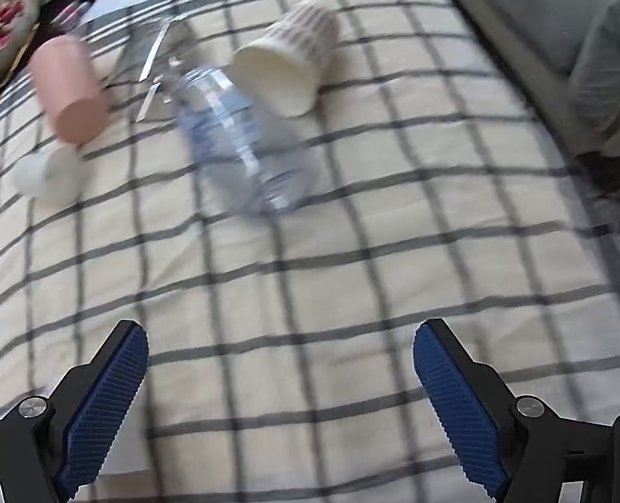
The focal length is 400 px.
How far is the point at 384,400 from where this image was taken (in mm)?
240

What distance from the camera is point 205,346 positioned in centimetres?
26.4

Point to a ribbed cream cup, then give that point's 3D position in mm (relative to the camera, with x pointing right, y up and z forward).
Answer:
(287, 57), at (-15, 138, 262)

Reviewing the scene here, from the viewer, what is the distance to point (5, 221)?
1.057ft

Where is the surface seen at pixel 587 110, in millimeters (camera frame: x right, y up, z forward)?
(452, 213, 503)

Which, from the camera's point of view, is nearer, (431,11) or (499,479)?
(499,479)

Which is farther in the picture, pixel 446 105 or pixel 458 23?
pixel 458 23

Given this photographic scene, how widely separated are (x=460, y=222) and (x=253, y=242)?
0.15 metres

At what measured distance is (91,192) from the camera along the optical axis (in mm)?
321

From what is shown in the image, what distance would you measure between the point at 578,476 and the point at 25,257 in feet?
1.33

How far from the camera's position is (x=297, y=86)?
0.28m

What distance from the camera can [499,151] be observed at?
0.29m

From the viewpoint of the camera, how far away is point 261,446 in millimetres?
238

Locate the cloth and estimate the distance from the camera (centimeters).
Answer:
[340,266], 27.4 centimeters

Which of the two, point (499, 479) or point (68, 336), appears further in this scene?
point (68, 336)

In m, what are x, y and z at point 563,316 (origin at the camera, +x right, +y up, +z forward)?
(0.179, -0.049, 0.240)

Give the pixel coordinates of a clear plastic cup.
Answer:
(243, 139)

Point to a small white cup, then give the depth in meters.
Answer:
(48, 175), 0.280 meters

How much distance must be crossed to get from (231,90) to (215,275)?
0.13m

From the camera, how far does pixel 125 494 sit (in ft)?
0.75

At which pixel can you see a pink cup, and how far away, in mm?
(68, 90), 295 mm

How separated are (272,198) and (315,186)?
0.05m
